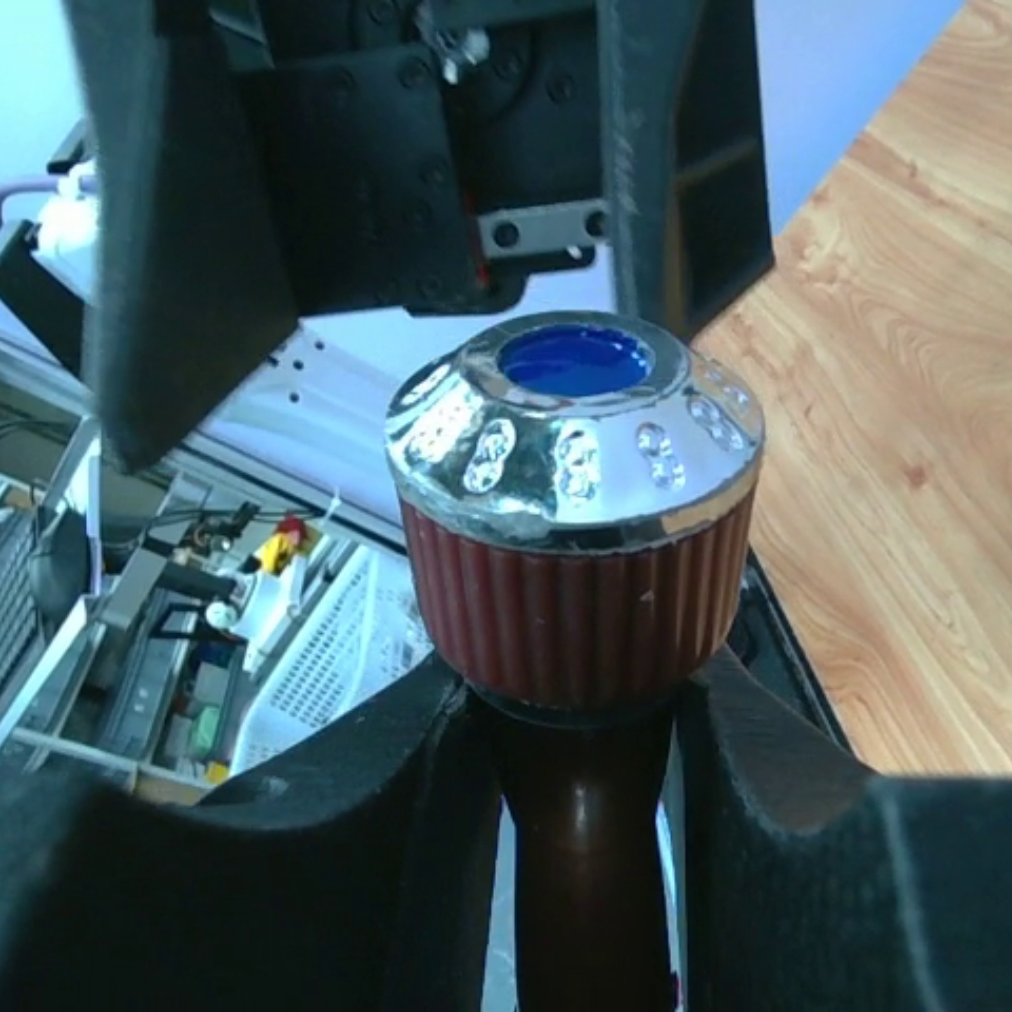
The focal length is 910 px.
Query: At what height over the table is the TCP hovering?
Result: The drop is 289 mm.
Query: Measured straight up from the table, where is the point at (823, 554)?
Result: Its height is 0 mm.
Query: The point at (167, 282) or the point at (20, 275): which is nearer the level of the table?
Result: It's the point at (167, 282).
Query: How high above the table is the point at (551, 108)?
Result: Its height is 324 mm.
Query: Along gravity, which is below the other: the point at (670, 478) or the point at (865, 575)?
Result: It's the point at (865, 575).
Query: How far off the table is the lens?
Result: The camera is at 360 mm.
